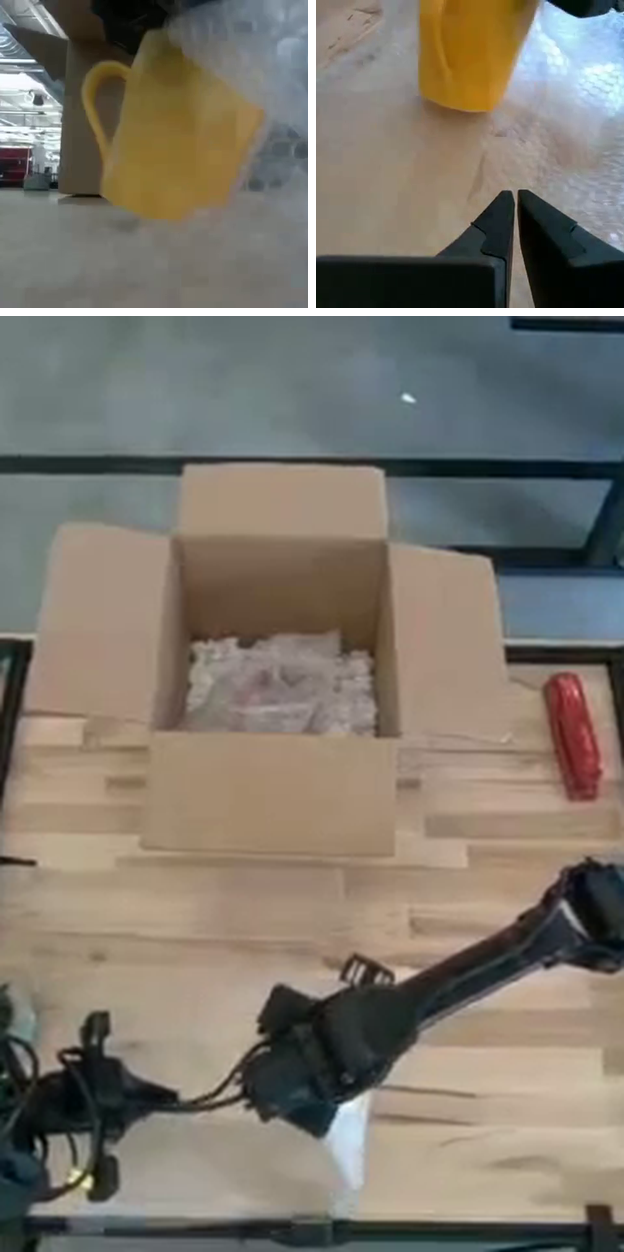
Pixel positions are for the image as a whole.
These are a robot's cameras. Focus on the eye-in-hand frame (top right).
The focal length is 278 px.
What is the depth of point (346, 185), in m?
0.18
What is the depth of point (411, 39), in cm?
32.5
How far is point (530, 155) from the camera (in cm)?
22.7
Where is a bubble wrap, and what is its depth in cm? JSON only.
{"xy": [595, 154], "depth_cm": 23.9}
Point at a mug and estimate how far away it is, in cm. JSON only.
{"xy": [466, 51], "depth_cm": 20.1}
